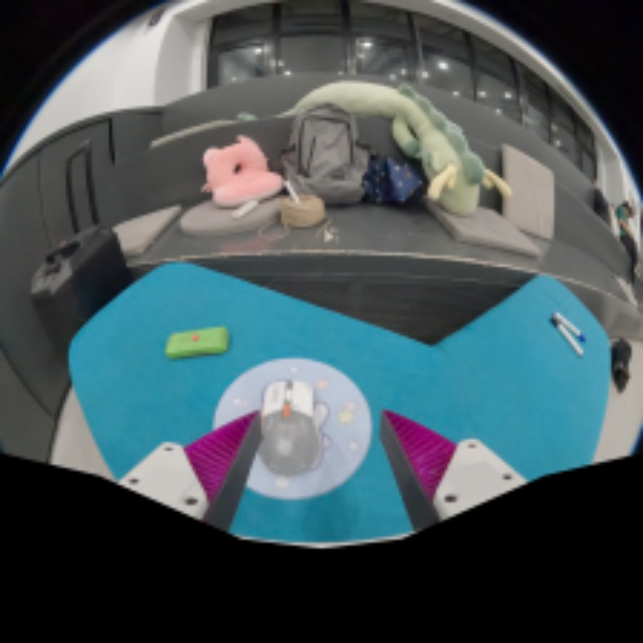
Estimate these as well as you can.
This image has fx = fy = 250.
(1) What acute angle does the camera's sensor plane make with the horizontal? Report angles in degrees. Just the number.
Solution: 48
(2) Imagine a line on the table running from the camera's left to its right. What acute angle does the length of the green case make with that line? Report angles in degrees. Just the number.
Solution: 10
